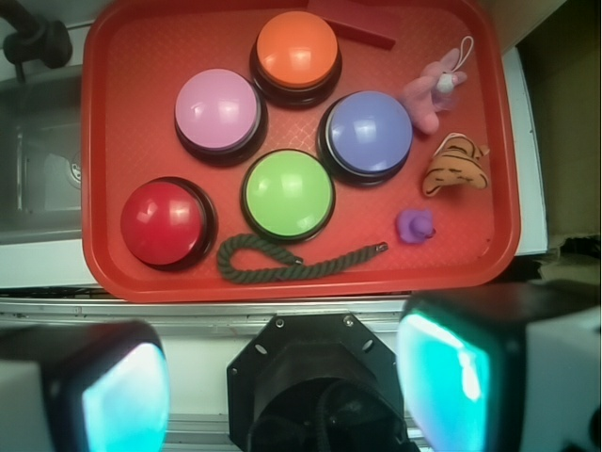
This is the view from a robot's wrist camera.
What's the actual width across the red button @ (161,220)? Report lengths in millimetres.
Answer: 72 millimeters
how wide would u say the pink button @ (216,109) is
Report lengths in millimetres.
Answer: 74 millimeters
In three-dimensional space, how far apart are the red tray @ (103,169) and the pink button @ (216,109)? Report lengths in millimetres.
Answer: 126 millimeters
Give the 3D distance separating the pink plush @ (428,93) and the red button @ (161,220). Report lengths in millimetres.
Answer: 258 millimeters
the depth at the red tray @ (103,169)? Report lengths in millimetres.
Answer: 290 millimeters
